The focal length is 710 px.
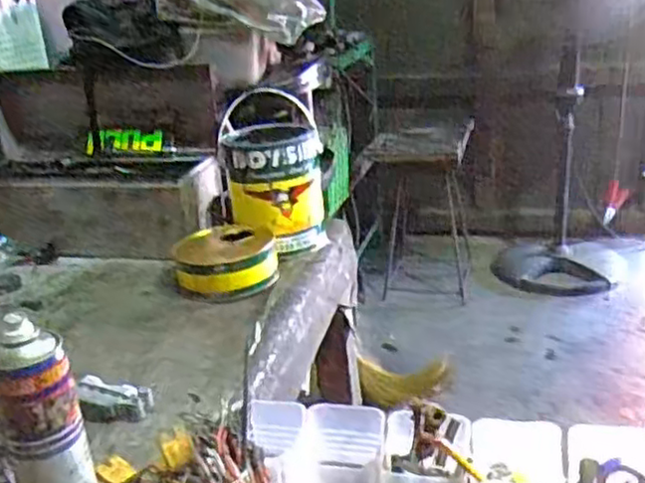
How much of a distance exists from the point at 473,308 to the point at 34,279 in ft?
4.556

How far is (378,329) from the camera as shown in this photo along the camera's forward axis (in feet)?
6.909

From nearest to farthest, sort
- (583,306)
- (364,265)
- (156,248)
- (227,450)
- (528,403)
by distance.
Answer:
(227,450) → (156,248) → (528,403) → (583,306) → (364,265)

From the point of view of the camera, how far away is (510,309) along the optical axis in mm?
2164

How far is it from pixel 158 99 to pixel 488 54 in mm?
1398

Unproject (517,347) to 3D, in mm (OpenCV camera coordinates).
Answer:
(531, 290, 1939)

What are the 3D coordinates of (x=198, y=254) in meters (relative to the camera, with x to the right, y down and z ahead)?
(-0.208, 0.023, 1.191)

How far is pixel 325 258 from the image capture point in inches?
49.95

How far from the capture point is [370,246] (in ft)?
8.015

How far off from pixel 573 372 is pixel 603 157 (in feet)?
2.912

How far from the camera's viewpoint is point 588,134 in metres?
2.307

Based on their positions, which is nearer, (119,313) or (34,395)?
(34,395)

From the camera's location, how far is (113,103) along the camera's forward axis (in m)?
1.418

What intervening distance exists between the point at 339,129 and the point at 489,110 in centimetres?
78.7

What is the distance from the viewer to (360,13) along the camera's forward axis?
8.103ft

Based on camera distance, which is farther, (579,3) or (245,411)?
(579,3)

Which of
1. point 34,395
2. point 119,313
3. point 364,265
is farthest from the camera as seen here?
point 364,265

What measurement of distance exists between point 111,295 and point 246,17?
0.603 metres

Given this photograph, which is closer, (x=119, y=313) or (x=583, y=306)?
(x=119, y=313)

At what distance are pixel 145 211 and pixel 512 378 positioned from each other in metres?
1.011

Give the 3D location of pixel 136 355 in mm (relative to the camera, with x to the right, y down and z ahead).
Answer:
(-261, 160, 994)

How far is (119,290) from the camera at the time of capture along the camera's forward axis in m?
1.181

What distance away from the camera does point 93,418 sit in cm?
80.2
